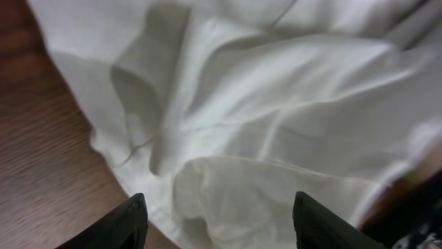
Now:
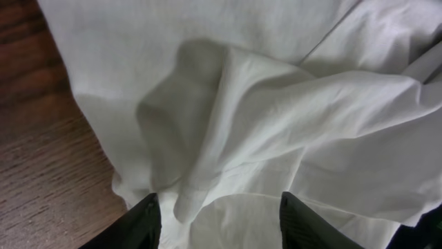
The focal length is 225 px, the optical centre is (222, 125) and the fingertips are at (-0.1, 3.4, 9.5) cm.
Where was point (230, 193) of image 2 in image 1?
[206, 153]
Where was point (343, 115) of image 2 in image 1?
[313, 77]
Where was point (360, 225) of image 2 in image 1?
[339, 187]
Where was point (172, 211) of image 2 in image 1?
[147, 167]
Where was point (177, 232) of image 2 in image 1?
[158, 193]
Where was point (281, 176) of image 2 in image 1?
[256, 138]
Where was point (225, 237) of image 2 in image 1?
[205, 199]
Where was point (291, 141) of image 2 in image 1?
[263, 102]
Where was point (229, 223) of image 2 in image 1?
[209, 185]
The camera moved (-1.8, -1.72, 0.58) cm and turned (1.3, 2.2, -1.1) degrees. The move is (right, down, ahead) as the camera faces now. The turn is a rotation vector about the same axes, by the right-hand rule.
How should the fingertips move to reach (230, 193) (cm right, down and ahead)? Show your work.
In image 1: (206, 153)
Lens distortion: small
Without the rotation = (206, 153) rotated by (-1.3, -2.2, 1.1) degrees = (197, 158)
Disparity in y = 158 − 193 = -35 px
Pixels from centre = 158 − 125 = 33 px
Depth = (focal length × move down − pixels from centre × move ahead) / disparity = (225 × (-1.72) − 33 × 0.58) / (-35) = (-387 − 19.14) / (-35) = -406.14 / (-35) = 11.6 cm
Right of the camera = (x − centre x) × depth / focal length = (230 − 222) × 11.6 / 225 = 0.4 cm
Down from the camera = (y − centre y) × depth / focal length = (193 − 125) × 11.6 / 225 = 3.5 cm
From the fingertips = (right, down, depth) − fingertips = (0.4, 3.5, 11.6) − (-0.1, 3.4, 9.5) = (0.5, 0.1, 2.1) cm
If I closed now, would that point be between the fingertips? no
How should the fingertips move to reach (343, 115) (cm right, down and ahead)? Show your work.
In image 1: (313, 77)
Lens distortion: small
Without the rotation = (313, 77) rotated by (-1.3, -2.2, 1.1) degrees = (304, 85)
Disparity in x = 304 − 343 = -39 px
Pixels from centre = 304 − 222 = 82 px
Depth = (focal length × move right − pixels from centre × move ahead) / disparity = (225 × (-1.8) − 82 × 0.58) / (-39) = (-405 − 47.56) / (-39) = -452.56 / (-39) = 11.6 cm
Right of the camera = (x − centre x) × depth / focal length = (343 − 222) × 11.6 / 225 = 6.2 cm
Down from the camera = (y − centre y) × depth / focal length = (115 − 125) × 11.6 / 225 = -0.5 cm
From the fingertips = (right, down, depth) − fingertips = (6.2, -0.5, 11.6) − (-0.1, 3.4, 9.5) = (6.3, -3.9, 2.1) cm
If I closed now, would that point be between the fingertips? no
